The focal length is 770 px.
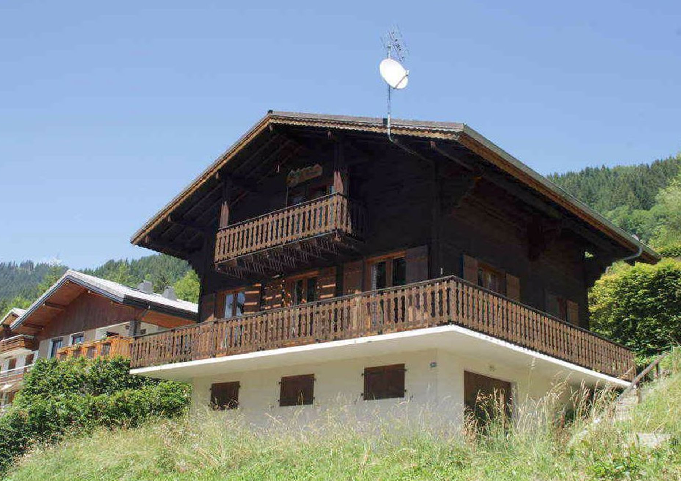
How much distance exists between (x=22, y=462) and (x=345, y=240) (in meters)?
9.86

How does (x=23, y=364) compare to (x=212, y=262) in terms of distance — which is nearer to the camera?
(x=212, y=262)

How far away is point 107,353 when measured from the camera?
24532 millimetres

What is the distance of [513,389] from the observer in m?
18.3

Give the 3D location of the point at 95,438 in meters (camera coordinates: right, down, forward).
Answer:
(-6.04, 4.88, 18.97)

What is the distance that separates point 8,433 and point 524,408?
45.0ft

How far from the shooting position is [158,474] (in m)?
15.0

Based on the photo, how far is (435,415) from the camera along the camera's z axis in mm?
15840

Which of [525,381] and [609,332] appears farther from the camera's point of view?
[609,332]

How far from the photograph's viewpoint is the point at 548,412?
13.2 m

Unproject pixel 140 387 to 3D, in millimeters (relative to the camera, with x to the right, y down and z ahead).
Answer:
(-6037, 4448, 23235)

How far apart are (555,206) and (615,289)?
24.9ft

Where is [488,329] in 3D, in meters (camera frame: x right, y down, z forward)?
(3.02, 1.82, 15.67)

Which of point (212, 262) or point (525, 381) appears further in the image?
point (212, 262)

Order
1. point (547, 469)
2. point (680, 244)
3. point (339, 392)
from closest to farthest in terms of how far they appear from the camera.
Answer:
point (547, 469) → point (339, 392) → point (680, 244)

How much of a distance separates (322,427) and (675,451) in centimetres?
678

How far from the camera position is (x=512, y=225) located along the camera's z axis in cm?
1979

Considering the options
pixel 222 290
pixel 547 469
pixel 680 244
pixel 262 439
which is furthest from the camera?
pixel 680 244

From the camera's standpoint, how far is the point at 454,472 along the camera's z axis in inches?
472

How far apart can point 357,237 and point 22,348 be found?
21493 millimetres

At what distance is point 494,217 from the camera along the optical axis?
19.1 m

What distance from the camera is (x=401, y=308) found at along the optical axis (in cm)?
1678

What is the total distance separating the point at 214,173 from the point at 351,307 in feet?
22.7
